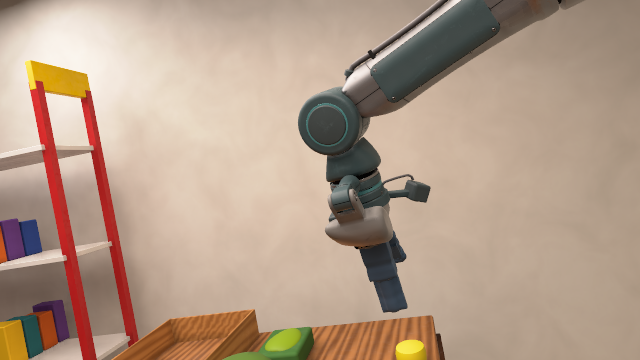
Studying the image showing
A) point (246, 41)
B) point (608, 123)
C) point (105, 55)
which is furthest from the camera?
point (105, 55)

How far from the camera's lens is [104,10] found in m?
3.142

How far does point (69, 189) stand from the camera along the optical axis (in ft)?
10.792

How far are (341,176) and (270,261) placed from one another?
2593 mm

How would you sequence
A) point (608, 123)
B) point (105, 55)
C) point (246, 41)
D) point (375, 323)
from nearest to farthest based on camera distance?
point (375, 323) → point (608, 123) → point (246, 41) → point (105, 55)

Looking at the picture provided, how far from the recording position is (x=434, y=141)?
2759mm

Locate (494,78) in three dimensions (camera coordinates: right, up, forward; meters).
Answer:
(1.063, 0.618, 2.668)

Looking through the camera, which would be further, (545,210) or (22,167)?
(22,167)

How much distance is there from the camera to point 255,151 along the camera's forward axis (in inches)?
117.72

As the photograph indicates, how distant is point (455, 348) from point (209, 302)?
66.99 inches

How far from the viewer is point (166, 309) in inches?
125.82

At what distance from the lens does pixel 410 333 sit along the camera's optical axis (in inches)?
75.26

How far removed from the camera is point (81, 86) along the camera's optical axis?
9.436 feet

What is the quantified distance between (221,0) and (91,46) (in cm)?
104.3

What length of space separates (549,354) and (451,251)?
33.77 inches

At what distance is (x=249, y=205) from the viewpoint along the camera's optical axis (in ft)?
9.917

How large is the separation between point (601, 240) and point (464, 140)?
994mm

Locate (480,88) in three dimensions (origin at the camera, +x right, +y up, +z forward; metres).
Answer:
(0.985, 0.562, 2.687)

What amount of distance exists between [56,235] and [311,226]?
1992 mm

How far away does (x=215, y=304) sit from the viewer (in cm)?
311.8

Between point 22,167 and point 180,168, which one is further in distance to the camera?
point 22,167

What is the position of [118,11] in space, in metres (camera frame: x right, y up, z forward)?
(-1.436, 1.201, 3.121)

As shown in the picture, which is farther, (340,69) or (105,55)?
(105,55)
